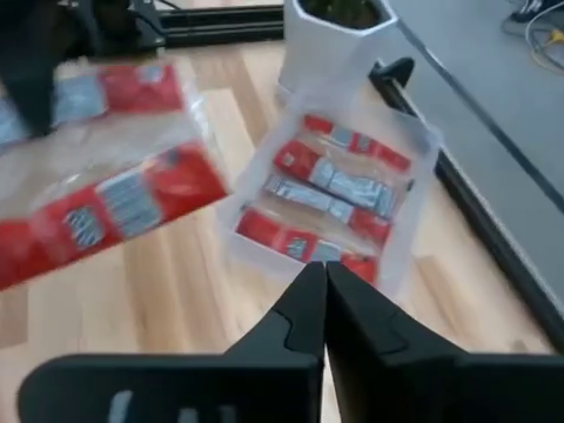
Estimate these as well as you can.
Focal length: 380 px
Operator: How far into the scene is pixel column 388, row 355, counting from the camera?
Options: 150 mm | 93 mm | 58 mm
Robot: 58 mm
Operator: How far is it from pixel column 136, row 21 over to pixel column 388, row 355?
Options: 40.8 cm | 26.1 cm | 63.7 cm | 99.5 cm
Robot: 63.7 cm
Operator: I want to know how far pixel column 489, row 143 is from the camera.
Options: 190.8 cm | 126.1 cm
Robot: 190.8 cm
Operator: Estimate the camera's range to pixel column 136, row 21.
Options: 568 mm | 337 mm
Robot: 568 mm
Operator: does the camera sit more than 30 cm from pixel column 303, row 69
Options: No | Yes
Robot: Yes
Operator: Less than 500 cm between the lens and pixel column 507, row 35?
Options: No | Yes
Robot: Yes
